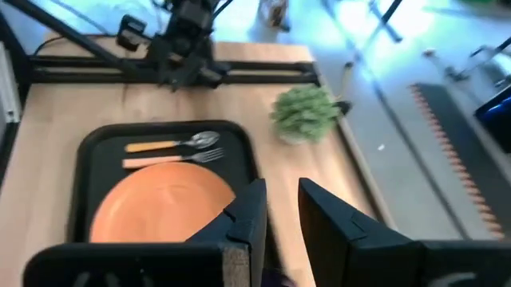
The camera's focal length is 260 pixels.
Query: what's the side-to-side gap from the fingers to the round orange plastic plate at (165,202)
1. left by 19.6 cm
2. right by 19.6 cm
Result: 1
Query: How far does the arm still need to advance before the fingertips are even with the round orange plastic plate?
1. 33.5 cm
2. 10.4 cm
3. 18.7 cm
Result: 1
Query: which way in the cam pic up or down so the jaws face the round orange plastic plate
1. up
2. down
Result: 2
